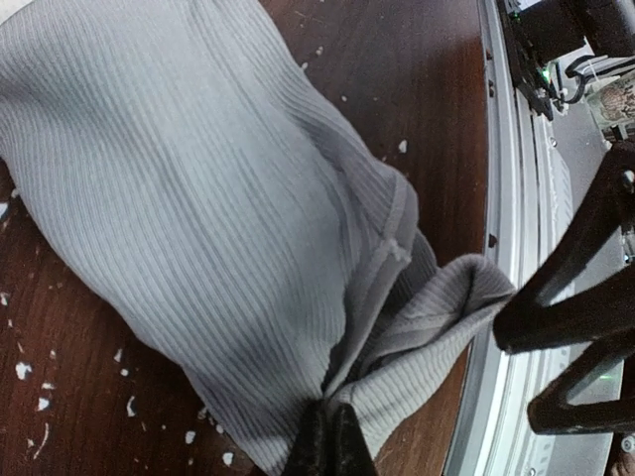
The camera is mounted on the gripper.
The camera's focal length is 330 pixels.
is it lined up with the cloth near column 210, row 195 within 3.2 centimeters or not no
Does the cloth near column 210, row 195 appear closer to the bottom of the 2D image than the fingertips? no
